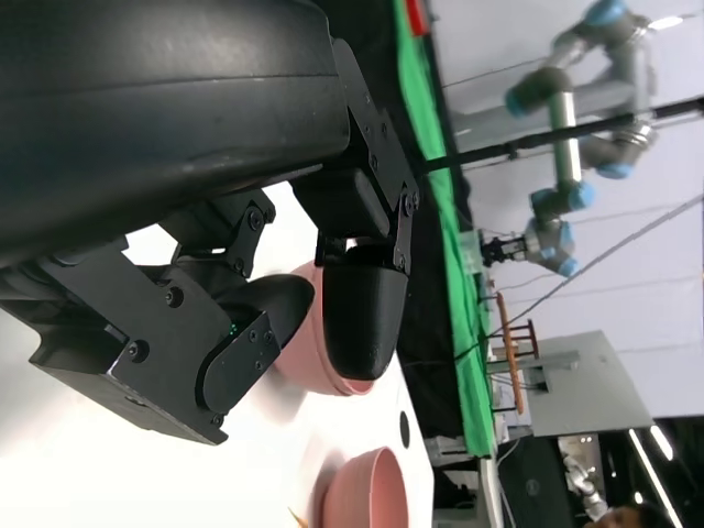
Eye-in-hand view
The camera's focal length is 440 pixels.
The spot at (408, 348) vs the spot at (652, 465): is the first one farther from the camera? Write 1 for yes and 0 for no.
0
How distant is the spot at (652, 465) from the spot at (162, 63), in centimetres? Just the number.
497.2
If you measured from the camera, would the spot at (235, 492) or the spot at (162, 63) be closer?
spot at (162, 63)
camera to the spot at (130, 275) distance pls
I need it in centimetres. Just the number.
7.9
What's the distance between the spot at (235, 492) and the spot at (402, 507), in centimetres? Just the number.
23.7
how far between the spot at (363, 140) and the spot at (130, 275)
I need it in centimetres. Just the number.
6.9
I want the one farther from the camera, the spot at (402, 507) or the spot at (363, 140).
spot at (402, 507)
